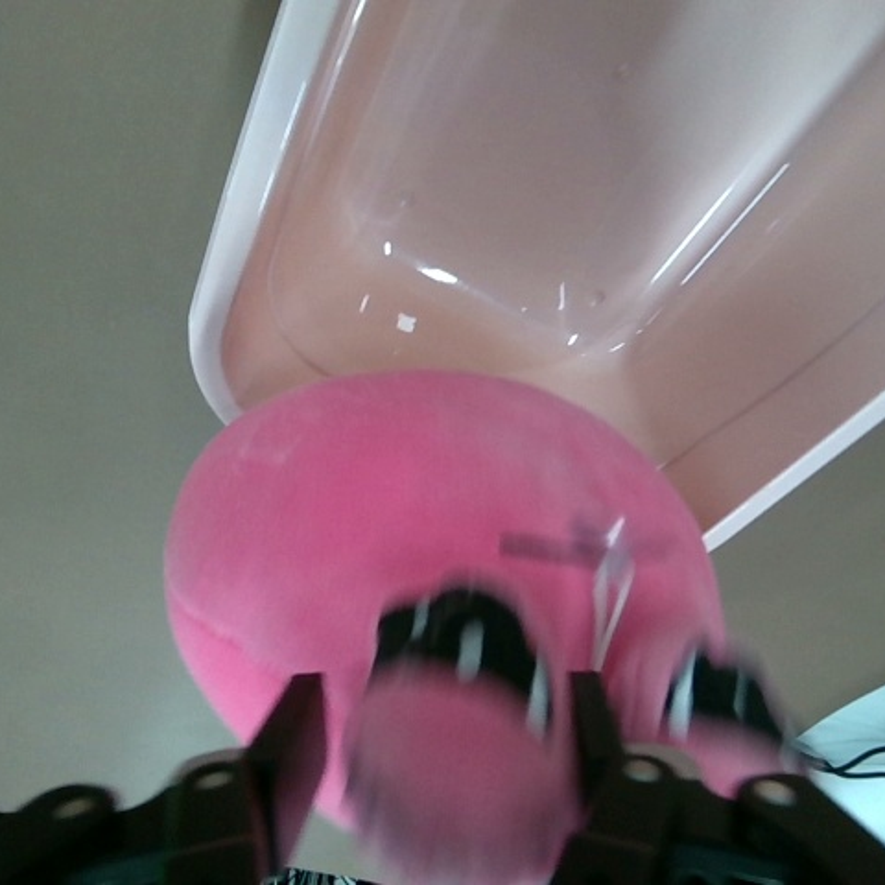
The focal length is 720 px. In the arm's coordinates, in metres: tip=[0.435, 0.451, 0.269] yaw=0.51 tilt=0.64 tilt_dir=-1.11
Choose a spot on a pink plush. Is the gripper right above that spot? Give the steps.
Pink plush: at (360, 496)
Where the gripper would land: (482, 202)
Gap right in the picture ≈ -0.027 m
Gap up in the picture ≈ 0.011 m (as if seen from straight overhead; perspective puts the point's pixel below the landing spot)
Picture right, in the arm's axes = (cos(yaw), sin(yaw)) = (cos(0.51), sin(0.51)) = (0.873, 0.488)
Picture up, in the arm's axes = (-sin(yaw), cos(yaw)) = (-0.488, 0.873)
Move = gap right · picture right + gap up · picture up = -0.027 · (0.873, 0.488) + 0.011 · (-0.488, 0.873) = (-0.029, -0.004) m
Target = tip + move = (0.435, 0.451) + (-0.029, -0.004) = (0.406, 0.447) m
Distance to move = √((-0.029)² + (-0.004)²) = 0.029 m
Lined up (within 0.02 m)? 0.029 ≥ 0.02, so no
